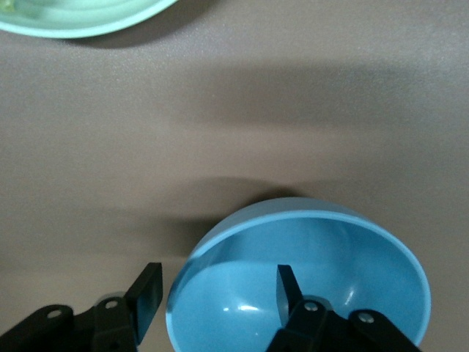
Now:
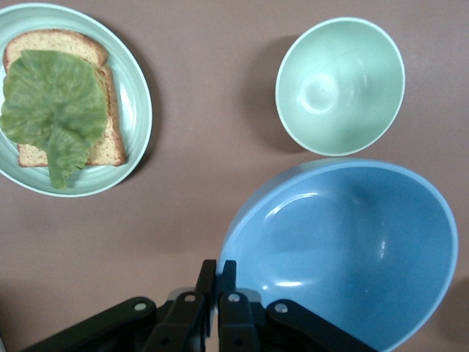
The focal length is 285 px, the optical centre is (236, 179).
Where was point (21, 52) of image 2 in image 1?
out of view
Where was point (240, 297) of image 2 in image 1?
on the gripper
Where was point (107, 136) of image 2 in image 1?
out of view
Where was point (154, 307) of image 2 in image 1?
on the gripper
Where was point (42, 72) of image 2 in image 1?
out of view
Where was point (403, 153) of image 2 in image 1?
out of view
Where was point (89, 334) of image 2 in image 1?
on the gripper
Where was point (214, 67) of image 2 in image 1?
out of view
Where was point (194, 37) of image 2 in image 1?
out of view
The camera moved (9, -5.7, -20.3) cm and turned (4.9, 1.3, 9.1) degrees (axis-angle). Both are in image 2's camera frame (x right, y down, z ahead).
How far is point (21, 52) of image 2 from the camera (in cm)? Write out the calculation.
Match in image 1: out of view, so can't triangulate
Depth by eye ≈ 27.6 cm
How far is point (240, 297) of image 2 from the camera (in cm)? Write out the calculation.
Match in image 1: it moves with the camera, so can't triangulate
Depth by eye ≈ 11.9 cm
